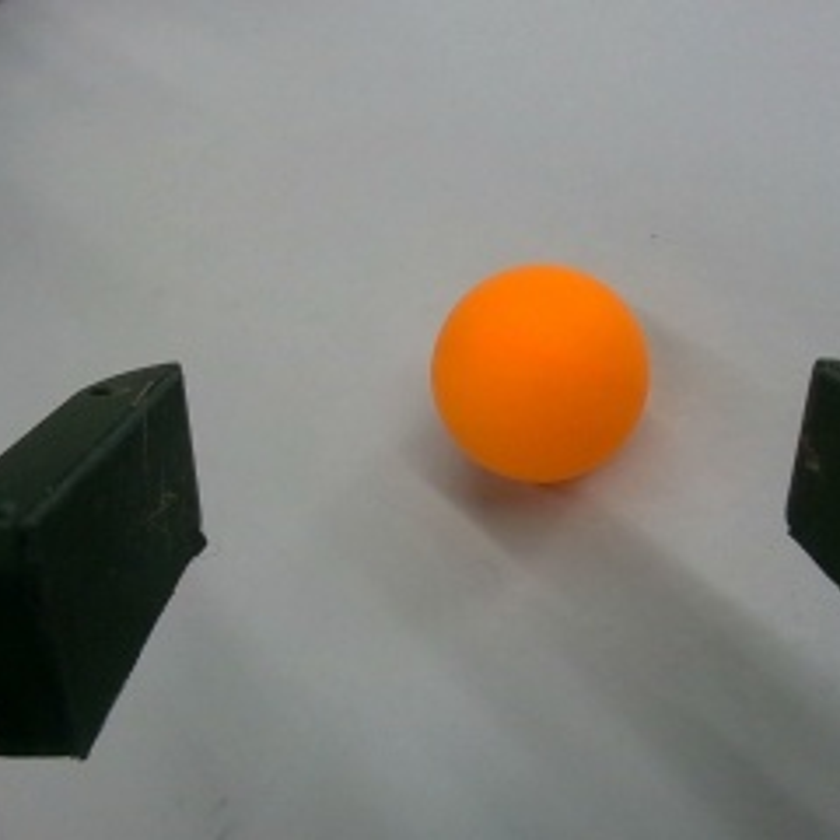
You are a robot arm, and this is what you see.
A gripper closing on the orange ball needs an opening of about 3.8 cm.
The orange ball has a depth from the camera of 12.8 cm.
